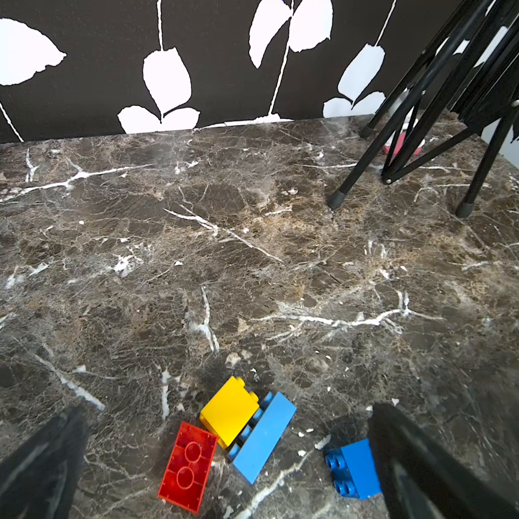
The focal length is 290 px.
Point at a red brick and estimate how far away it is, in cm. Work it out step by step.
Pixel: (188, 467)
Edges: (168, 461), (209, 474)
Size in pixels = √((209 - 168)² + (474 - 461)²) = 43 px
True size ≈ 3.3 cm
Distance = focal length × true size / size in pixels = 290 × 3.3 / 43 = 22.3 cm
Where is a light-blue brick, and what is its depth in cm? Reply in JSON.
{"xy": [264, 437], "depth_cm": 22.8}
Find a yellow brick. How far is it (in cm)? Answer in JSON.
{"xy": [229, 409], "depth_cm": 23.7}
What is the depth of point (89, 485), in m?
0.23
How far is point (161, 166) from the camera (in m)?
0.44
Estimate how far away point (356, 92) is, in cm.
57.6
